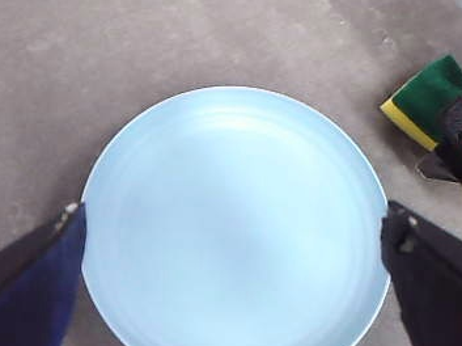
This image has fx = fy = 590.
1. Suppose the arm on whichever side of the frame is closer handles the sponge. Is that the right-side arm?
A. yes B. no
A. yes
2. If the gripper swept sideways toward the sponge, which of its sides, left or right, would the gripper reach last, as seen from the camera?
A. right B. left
A. right
